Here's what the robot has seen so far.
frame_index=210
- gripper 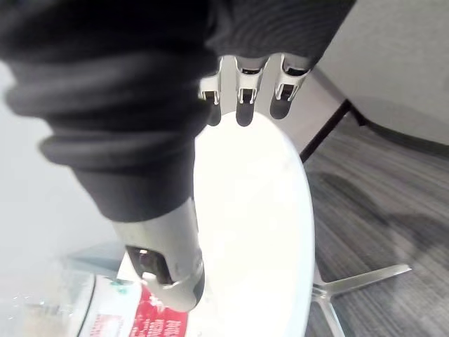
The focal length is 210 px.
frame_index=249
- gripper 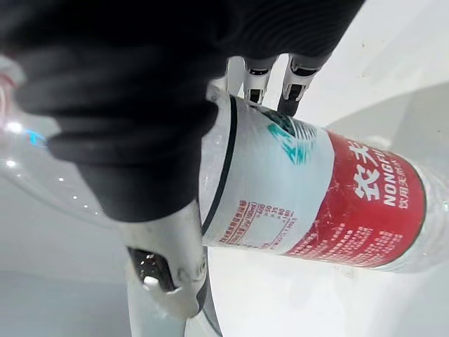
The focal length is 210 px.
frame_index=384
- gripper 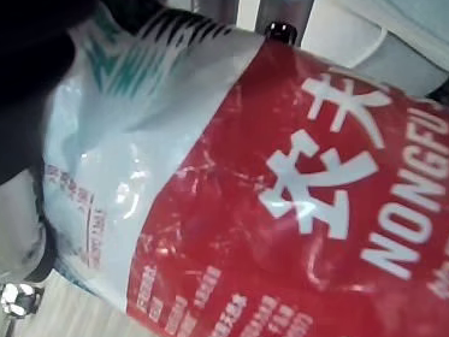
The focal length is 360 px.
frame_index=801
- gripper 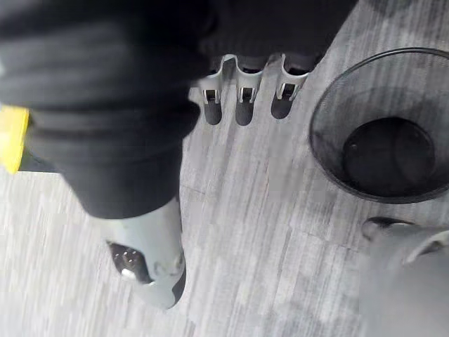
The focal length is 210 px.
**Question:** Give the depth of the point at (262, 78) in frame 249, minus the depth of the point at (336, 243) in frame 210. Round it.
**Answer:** -0.60 m

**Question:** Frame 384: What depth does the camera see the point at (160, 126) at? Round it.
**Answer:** Around 0.06 m

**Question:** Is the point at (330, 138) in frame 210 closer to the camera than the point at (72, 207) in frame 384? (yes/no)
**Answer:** No

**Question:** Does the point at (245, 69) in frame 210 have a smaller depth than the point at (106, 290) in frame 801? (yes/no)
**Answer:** Yes

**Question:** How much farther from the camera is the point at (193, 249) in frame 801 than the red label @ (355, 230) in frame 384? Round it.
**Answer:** 0.70 m

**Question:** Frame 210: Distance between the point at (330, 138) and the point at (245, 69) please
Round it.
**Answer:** Around 0.97 m

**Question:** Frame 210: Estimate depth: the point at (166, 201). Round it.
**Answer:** Around 0.06 m

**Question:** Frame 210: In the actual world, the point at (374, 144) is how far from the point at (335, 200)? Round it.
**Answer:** Around 0.25 m

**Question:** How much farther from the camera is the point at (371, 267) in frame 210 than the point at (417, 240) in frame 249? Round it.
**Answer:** 0.52 m

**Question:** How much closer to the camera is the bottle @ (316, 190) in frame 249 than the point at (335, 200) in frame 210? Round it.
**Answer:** 0.73 m

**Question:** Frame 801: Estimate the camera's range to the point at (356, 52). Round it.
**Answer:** Around 0.58 m

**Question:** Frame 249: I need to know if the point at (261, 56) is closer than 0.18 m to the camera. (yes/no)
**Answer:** Yes

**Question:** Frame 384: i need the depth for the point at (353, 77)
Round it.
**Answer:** Around 0.07 m

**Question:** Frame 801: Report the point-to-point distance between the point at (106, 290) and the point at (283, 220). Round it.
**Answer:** Around 0.87 m

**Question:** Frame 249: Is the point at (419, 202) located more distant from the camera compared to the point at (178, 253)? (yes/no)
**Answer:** Yes

